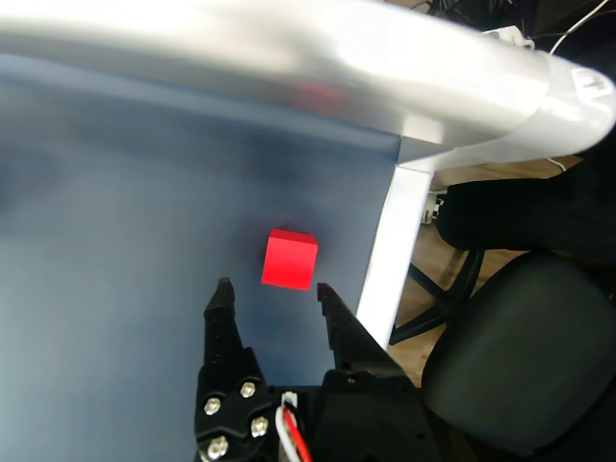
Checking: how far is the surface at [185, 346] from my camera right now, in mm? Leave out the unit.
198
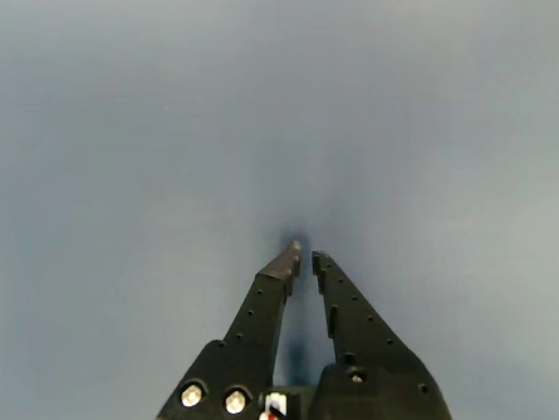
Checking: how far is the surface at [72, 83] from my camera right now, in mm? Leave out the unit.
155
